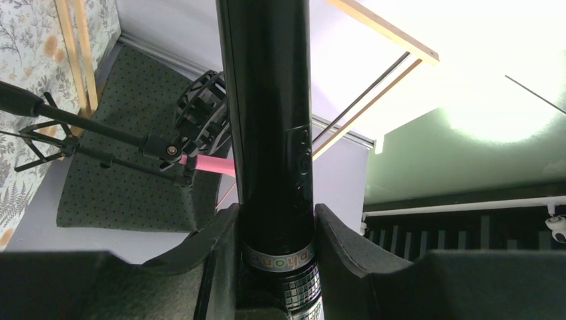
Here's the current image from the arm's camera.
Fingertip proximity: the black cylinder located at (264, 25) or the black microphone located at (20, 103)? the black cylinder
